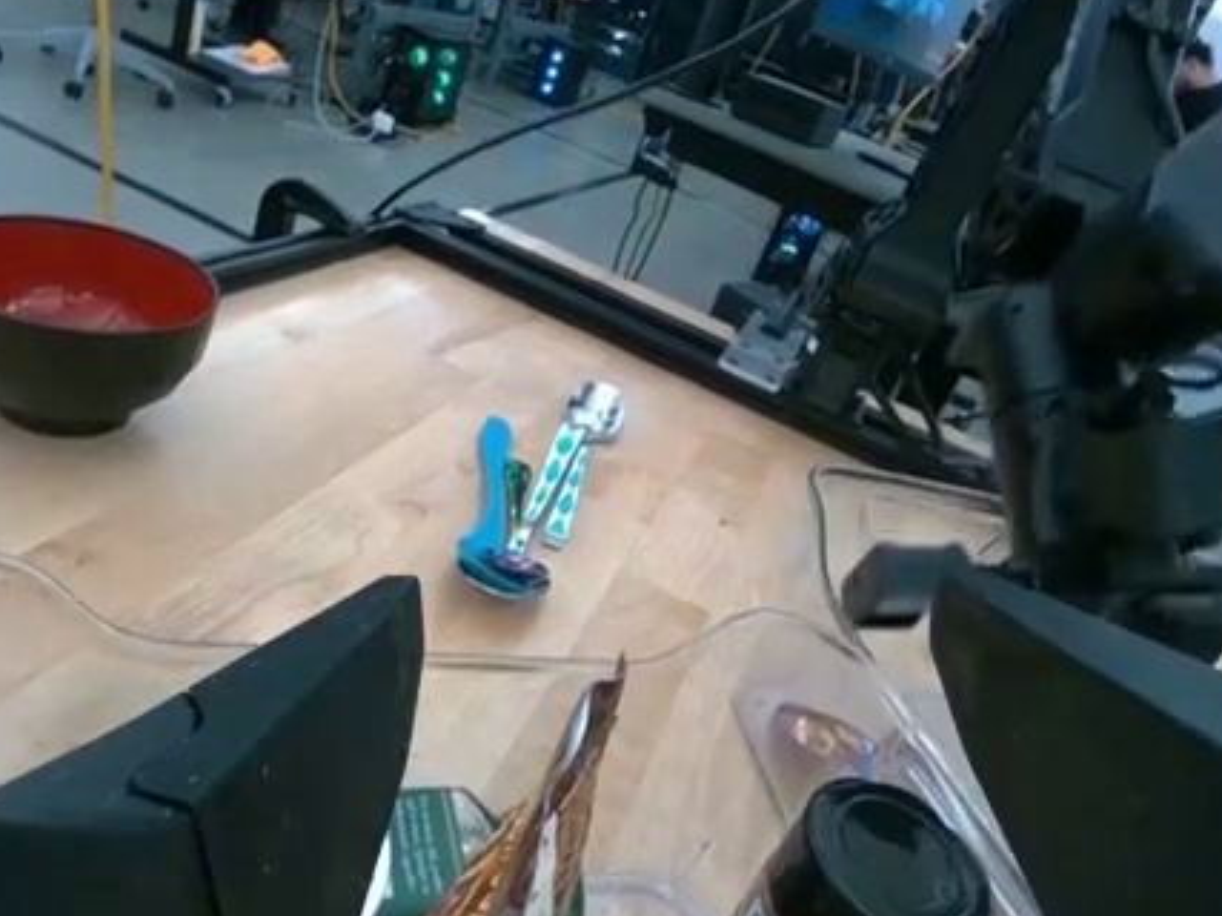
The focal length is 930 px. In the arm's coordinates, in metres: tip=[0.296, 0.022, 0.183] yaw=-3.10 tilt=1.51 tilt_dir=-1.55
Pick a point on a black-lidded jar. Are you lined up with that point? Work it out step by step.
Black-lidded jar: at (874, 874)
Where the gripper would land, going straight down: below the picture
Gap right in the picture ≈ 0.084 m
Gap up in the picture ≈ 0.050 m
Picture right, in the arm's axes = (cos(yaw), sin(yaw)) = (cos(-3.10), sin(-3.10)) = (-0.999, -0.042)
Picture up, in the arm's axes = (-sin(yaw), cos(yaw)) = (0.042, -0.999)
Move = gap right × picture right + gap up × picture up = 0.084 × (-0.999, -0.042) + 0.050 × (0.042, -0.999) = (-0.082, -0.053) m
Goal = tip + move = (0.296, 0.022) + (-0.082, -0.053) = (0.214, -0.031) m
Length of the move = √((-0.082)² + (-0.053)²) = 0.098 m
Lined up (within 0.02 m)? 0.098 ≥ 0.02, so no
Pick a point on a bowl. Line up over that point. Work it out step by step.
Bowl: at (98, 284)
Where the gripper would land, going straight down: below the picture
Gap right in the picture ≈ -0.206 m
Gap up in the picture ≈ 0.329 m
Picture right, in the arm's axes = (cos(yaw), sin(yaw)) = (cos(-3.10), sin(-3.10)) = (-0.999, -0.042)
Picture up, in the arm's axes = (-sin(yaw), cos(yaw)) = (0.042, -0.999)
Move = gap right × picture right + gap up × picture up = -0.206 × (-0.999, -0.042) + 0.329 × (0.042, -0.999) = (0.220, -0.320) m
Goal = tip + move = (0.296, 0.022) + (0.220, -0.320) = (0.516, -0.298) m
Length of the move = √(0.220² + (-0.320)²) = 0.388 m
Lined up before the move (within 0.02 m)? 0.388 ≥ 0.02, so no
